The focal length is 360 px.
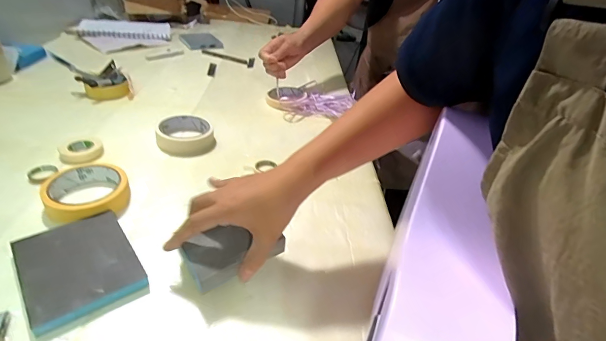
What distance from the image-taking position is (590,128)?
149 mm

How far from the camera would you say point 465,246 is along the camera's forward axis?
0.236 m

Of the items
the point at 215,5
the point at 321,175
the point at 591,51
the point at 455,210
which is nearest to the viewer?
the point at 591,51

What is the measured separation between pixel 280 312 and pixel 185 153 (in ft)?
1.057

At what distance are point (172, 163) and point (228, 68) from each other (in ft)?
1.470

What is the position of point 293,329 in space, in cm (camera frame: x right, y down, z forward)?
(-0.9, 15.2, 34.1)

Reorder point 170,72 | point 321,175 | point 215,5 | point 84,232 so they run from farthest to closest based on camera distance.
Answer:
1. point 215,5
2. point 170,72
3. point 84,232
4. point 321,175

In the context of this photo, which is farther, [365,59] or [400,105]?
[365,59]

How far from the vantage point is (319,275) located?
402 mm

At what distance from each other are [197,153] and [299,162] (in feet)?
0.931

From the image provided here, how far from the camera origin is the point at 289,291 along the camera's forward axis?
1.227 ft

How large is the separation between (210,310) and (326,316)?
0.115 m

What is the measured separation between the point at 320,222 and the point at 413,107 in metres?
0.195

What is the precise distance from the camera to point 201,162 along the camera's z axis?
554 mm

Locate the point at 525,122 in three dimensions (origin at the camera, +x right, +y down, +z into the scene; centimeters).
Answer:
(11.0, -2.3, 17.6)

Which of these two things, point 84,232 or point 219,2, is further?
point 219,2

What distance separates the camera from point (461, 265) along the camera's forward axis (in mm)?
227

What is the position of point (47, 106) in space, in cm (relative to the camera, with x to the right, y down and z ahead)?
(-47.0, -11.7, 66.0)

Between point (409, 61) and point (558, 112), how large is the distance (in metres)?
0.175

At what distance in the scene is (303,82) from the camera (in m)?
1.087

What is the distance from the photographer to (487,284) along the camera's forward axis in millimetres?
217

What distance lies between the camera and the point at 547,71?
16.3cm

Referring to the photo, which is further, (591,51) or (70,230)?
(70,230)
